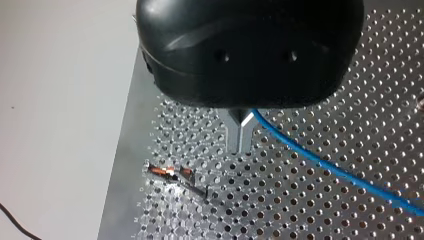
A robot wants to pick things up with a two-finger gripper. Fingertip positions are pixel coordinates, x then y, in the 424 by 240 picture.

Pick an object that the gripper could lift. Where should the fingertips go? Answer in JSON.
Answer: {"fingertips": [[326, 181], [336, 159]]}

